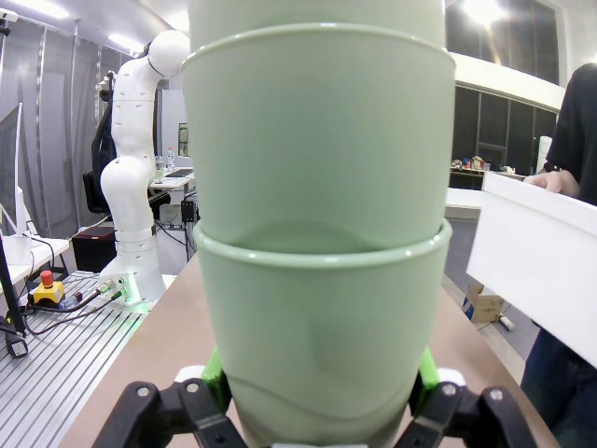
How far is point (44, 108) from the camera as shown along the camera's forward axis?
8.520 feet

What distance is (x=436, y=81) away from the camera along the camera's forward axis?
0.211ft

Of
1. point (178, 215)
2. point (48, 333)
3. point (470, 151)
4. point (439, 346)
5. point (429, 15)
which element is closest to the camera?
point (429, 15)

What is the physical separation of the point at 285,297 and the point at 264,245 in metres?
0.012

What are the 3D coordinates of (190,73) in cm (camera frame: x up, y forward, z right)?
(3.8, 6.9, -2.5)

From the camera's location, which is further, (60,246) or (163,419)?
(60,246)

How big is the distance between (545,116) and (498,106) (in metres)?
1.107

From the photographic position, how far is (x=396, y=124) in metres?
0.063

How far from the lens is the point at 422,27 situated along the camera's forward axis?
0.060 meters

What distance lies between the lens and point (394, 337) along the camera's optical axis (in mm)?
79

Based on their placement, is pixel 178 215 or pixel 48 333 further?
pixel 178 215

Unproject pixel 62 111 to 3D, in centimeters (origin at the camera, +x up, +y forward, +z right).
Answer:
(141.5, 290.7, -262.2)

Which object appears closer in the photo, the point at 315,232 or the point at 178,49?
the point at 315,232

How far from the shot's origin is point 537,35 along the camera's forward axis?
12.461ft

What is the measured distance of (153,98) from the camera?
0.745m

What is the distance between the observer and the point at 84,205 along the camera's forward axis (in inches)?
140.94

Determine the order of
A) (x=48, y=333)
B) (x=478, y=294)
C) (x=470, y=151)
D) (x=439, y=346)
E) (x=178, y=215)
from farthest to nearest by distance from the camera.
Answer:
(x=470, y=151) > (x=178, y=215) > (x=478, y=294) > (x=48, y=333) > (x=439, y=346)

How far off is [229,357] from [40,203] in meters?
3.807

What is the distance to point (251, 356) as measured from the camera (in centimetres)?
8.4

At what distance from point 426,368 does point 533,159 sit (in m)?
6.709

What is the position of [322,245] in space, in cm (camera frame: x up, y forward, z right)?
(-0.1, 7.0, 0.5)

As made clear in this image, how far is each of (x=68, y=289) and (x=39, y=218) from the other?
280.6cm
